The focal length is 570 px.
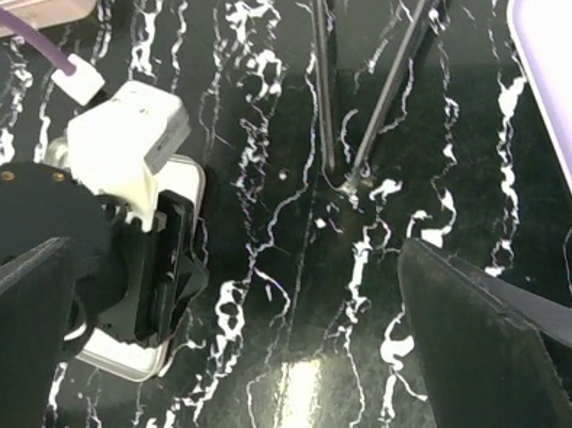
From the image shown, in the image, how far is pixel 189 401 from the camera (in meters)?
0.443

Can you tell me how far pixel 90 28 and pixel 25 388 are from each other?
0.513 meters

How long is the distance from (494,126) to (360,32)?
0.125 m

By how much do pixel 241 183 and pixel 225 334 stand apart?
118 millimetres

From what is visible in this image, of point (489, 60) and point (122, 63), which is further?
point (122, 63)

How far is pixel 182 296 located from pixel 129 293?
0.231 ft

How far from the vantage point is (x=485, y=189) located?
1.255ft

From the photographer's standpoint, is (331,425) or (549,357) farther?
(331,425)

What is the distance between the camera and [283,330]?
42.2cm

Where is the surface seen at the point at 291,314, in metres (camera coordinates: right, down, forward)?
(0.003, 0.073, 0.422)

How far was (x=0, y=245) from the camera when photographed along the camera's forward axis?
196 mm

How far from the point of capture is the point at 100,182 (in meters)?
0.287

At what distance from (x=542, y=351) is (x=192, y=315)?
391 mm

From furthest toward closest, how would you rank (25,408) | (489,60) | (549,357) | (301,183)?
1. (301,183)
2. (489,60)
3. (25,408)
4. (549,357)

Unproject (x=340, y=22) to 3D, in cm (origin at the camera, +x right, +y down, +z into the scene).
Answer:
(4.3, -15.1, 44.4)

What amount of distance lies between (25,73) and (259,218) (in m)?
0.330

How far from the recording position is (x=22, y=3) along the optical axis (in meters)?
0.531

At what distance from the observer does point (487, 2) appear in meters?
0.401

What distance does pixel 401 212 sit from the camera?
402 mm

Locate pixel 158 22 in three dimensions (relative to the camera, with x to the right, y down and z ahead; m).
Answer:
(-0.120, -0.181, 0.518)

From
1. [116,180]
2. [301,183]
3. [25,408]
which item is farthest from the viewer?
[301,183]

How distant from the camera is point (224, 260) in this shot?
0.450m

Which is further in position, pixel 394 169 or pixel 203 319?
pixel 203 319
